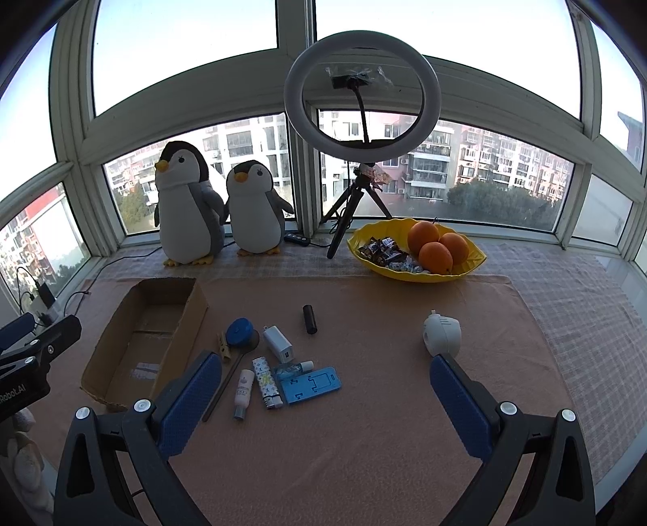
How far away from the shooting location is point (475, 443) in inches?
2.36

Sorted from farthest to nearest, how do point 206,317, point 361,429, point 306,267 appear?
point 306,267 > point 206,317 > point 361,429

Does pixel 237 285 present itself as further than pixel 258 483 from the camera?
Yes

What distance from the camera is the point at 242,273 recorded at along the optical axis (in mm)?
521

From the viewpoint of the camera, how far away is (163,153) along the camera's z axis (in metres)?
0.43

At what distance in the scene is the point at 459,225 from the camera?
634mm

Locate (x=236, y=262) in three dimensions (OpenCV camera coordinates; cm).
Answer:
(-20.4, -4.4, 55.4)

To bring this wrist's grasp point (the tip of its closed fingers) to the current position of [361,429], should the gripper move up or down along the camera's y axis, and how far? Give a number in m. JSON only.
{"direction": "down", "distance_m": 0.147}

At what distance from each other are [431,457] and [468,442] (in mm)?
241

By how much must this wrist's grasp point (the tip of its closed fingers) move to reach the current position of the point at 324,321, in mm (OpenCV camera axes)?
(-2, 30, 281)

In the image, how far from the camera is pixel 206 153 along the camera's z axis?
0.52m

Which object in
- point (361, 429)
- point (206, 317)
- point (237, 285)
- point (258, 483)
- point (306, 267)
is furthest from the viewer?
point (306, 267)

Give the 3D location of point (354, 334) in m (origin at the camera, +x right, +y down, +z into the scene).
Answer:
(0.047, 0.083, 0.389)

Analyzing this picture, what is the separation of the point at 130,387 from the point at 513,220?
3.421 feet

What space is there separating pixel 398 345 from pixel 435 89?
0.41m

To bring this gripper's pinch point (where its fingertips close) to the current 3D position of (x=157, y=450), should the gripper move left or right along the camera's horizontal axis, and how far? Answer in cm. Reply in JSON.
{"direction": "left", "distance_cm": 4.7}

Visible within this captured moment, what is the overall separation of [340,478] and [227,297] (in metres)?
0.37

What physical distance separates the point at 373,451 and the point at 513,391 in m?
0.24

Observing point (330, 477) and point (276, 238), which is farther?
point (276, 238)

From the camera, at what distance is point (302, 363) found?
33.6 centimetres

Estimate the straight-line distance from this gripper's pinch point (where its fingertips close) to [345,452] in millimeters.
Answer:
206

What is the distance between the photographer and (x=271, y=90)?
0.38m

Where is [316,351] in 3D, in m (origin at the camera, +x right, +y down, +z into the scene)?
(-0.012, 0.104, 0.367)

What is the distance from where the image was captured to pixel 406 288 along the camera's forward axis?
0.47 m

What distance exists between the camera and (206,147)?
51.0 cm

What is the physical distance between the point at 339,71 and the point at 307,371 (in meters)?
0.52

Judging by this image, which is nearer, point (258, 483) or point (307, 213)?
point (258, 483)
